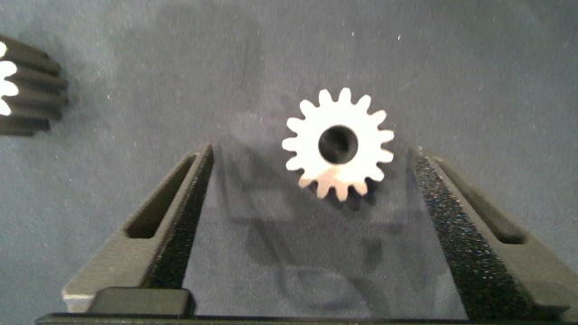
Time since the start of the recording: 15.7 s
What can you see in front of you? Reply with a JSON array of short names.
["small pale gear", "toothed or ridged part at the left edge", "two gripper fingers", "dark grey surface"]

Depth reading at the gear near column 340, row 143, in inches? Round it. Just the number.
5

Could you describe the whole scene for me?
A small, pale toothed gear with a round hole through its middle sits against a dark grey surface, between my two gripper fingers. Part of another toothed or ridged piece shows at the left edge of the view.

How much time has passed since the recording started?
15.7 seconds have passed since the recording started.

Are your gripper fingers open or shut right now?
My gripper fingers are open, with a wide gap between them.

